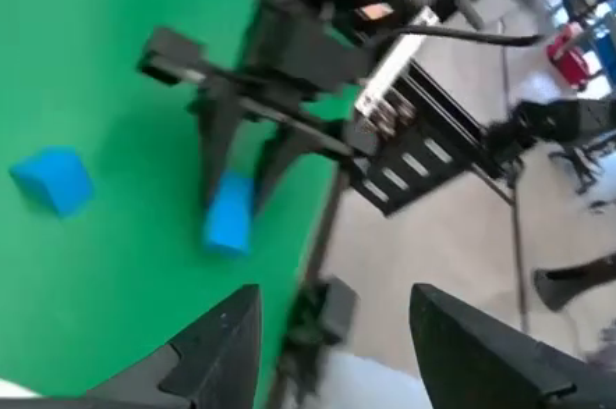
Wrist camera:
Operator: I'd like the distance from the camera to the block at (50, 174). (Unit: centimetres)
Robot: 28.0 cm.
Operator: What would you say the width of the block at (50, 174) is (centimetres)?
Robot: 3.7 cm.
